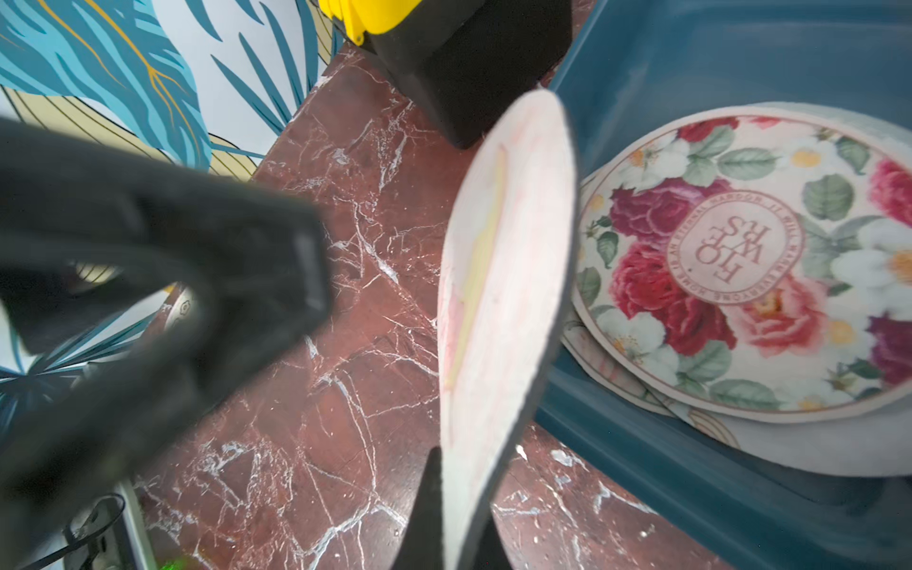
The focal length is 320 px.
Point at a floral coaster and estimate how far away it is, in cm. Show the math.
Position in the image: (742, 289)
Edges: (742, 107), (742, 416)
Size in the image = 416 − 107 = 309 px
Physical size ≈ 17.7 cm
Depth = focal length × physical size / size in the image = 320 × 17.7 / 309 = 18.3 cm
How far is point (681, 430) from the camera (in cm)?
18.1
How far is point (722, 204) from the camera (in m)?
0.192
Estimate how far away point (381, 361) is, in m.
0.277
